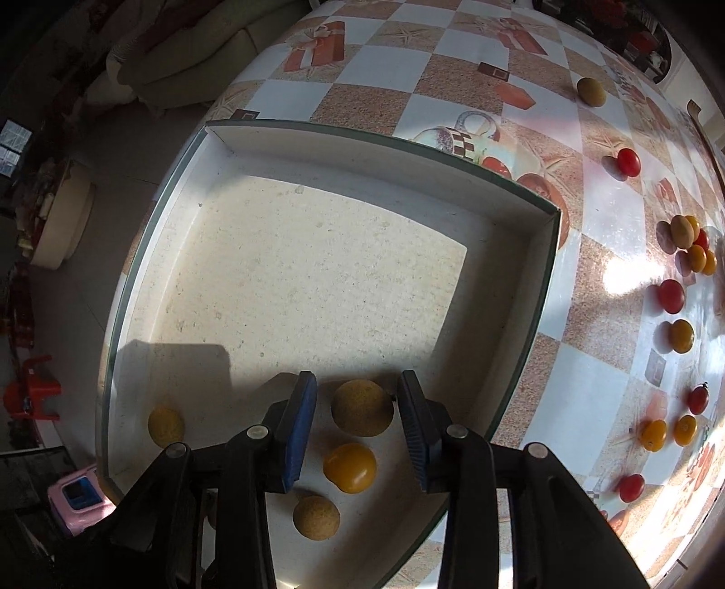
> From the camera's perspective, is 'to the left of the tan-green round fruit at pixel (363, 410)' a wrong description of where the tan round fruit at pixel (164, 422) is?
No.
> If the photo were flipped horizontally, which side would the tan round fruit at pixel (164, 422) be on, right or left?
Right.
